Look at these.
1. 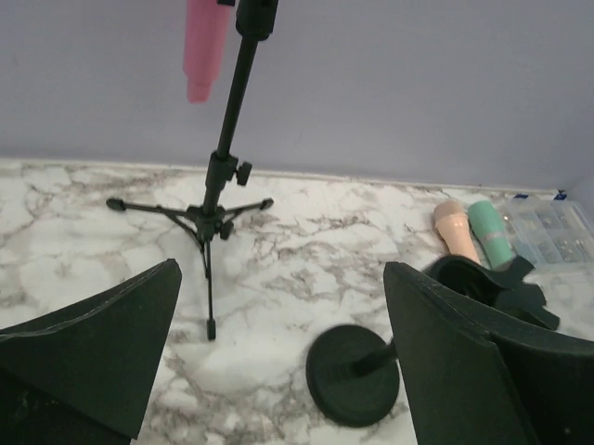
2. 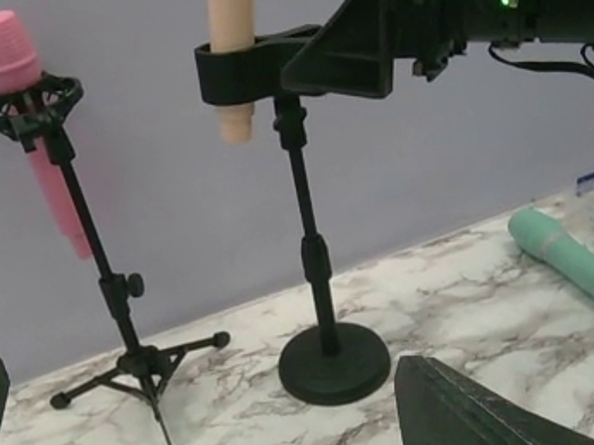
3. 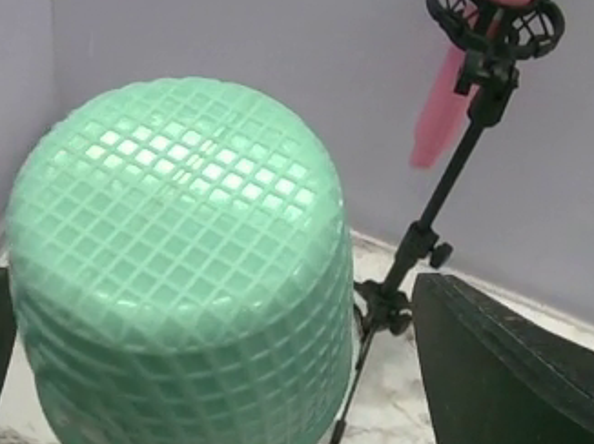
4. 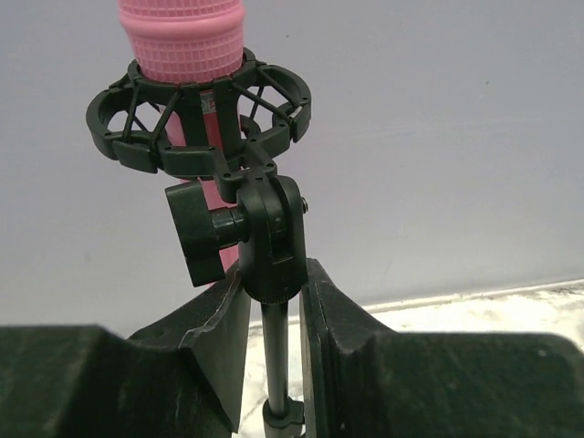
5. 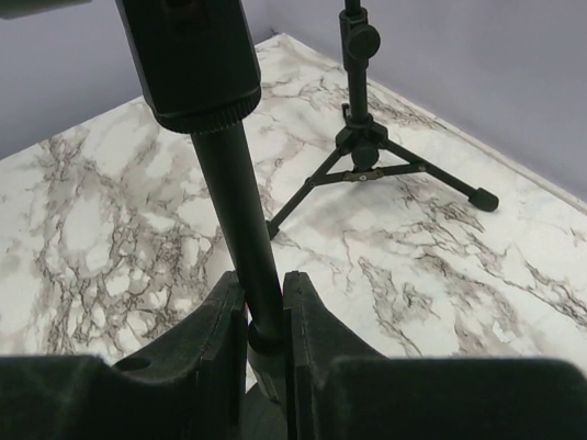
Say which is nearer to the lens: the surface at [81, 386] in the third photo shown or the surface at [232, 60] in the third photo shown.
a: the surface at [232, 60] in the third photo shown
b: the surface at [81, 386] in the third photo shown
b
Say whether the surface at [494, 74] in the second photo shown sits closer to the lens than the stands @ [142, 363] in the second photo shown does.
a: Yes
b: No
b
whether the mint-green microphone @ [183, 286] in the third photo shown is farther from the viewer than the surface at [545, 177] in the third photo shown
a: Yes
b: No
b
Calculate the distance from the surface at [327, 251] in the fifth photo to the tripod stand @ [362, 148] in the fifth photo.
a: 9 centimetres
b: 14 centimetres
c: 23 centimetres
a
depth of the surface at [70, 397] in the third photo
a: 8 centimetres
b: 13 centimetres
a
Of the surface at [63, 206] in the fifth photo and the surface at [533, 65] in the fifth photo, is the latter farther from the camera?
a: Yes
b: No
b
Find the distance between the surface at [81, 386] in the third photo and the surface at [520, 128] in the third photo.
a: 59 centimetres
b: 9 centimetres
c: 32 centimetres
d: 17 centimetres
a
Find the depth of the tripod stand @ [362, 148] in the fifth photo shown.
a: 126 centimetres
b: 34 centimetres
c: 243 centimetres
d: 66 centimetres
b
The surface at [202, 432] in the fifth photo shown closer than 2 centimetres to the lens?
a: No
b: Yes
a
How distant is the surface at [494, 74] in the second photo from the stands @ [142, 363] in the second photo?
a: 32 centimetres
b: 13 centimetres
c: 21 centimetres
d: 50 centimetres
d
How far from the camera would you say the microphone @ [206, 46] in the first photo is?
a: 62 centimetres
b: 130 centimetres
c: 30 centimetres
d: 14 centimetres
c
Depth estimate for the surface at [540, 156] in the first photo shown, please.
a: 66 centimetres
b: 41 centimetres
a
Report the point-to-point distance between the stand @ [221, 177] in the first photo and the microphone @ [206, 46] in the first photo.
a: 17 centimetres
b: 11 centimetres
b
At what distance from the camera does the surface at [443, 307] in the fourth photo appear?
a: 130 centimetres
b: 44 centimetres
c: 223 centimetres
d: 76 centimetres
b
